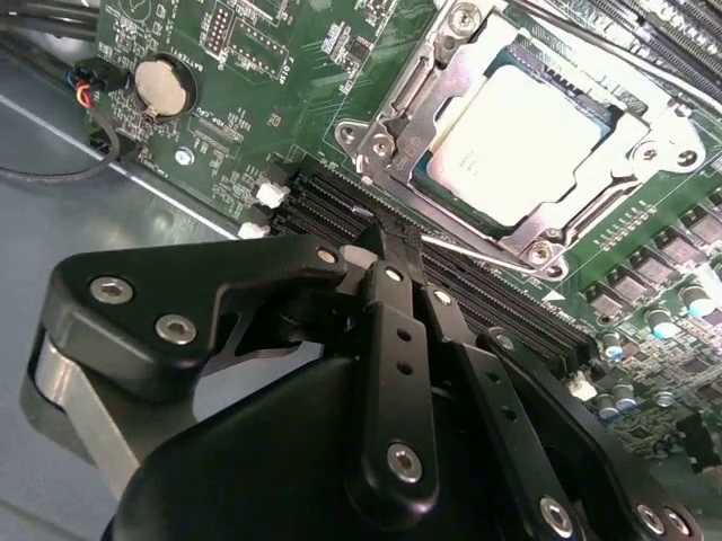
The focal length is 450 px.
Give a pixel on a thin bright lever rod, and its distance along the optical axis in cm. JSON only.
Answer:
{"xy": [480, 255], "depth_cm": 17.4}

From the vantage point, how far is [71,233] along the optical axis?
154mm

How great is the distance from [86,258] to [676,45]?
0.502 ft

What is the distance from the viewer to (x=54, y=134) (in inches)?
7.04

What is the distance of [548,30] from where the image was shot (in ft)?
0.414

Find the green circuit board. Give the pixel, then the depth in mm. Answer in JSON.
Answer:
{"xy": [261, 68], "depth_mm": 154}

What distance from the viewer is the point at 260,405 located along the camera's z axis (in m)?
0.069

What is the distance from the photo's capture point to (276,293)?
100 millimetres

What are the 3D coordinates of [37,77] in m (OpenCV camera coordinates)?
(-0.139, -0.083, 0.192)

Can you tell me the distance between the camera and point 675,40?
121 mm

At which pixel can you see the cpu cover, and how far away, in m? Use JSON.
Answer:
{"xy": [665, 145], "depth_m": 0.134}

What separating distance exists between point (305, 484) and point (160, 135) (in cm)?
16.1

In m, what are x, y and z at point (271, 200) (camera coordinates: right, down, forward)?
(-0.032, -0.025, 0.162)

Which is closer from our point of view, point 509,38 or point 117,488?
point 117,488

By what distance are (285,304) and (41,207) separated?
11.0cm

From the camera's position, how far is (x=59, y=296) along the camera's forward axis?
6.5cm

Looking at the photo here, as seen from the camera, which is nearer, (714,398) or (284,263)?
(284,263)

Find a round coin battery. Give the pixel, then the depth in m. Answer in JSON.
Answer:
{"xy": [159, 85], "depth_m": 0.159}

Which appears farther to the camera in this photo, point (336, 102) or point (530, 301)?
point (530, 301)

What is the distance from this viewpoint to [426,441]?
6.8 centimetres
